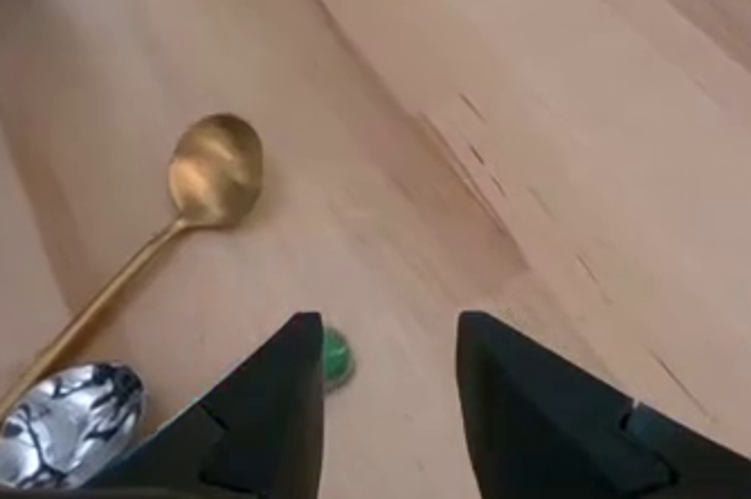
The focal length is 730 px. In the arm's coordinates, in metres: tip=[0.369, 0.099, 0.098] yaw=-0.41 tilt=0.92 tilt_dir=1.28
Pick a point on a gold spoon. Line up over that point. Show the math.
Gold spoon: at (214, 167)
Where the gripper would land: (431, 488)
Error right in the image ≈ -0.065 m
Error up in the image ≈ 0.102 m
Image right, in the arm's axes = (cos(yaw), sin(yaw)) = (cos(-0.41), sin(-0.41)) = (0.917, -0.399)
Image up, in the arm's axes = (-sin(yaw), cos(yaw)) = (0.399, 0.917)
Move = error right * image right + error up * image up = -0.065 * (0.917, -0.399) + 0.102 * (0.399, 0.917) = (-0.019, 0.119) m
Target = tip + move = (0.369, 0.099) + (-0.019, 0.119) = (0.350, 0.218) m
Length of the move = sqrt((-0.019)^2 + 0.119^2) = 0.121 m
Lined up already (within 0.02 m)? 0.121 >= 0.02, so no
